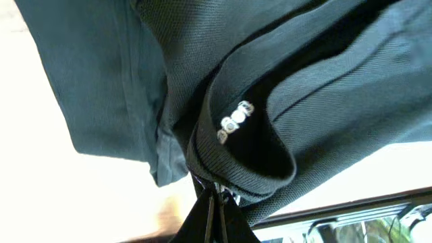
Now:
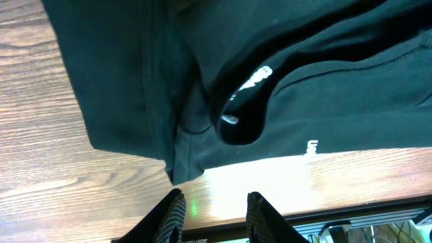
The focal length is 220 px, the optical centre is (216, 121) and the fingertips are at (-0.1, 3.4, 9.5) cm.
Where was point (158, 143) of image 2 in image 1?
[141, 145]
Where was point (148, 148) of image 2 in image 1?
[132, 151]
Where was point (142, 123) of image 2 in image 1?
[125, 126]
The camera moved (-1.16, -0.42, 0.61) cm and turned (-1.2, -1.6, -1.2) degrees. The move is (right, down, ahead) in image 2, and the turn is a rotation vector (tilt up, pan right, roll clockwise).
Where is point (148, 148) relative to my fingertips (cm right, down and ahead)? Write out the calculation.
Match in image 1: (132, 151)
Lens distortion: small
With the camera's turn undone = (132, 151) rotated by (1.2, 1.6, 1.2) degrees = (139, 144)
Disparity in x = 139 - 148 = -9 px, too small to triangulate
Depth by eye ~ 20.2 cm
Right of the camera = (x - centre x) * depth / focal length = (148 - 216) * 20.2 / 220 = -6.2 cm
Down from the camera = (y - centre y) * depth / focal length = (148 - 121) * 20.2 / 220 = 2.5 cm
Offset = (right, down, depth) - fingertips = (-6.2, 2.5, 20.2) - (-0.1, 3.4, 9.5) = (-6.1, -0.9, 10.7) cm
Between the fingers? no
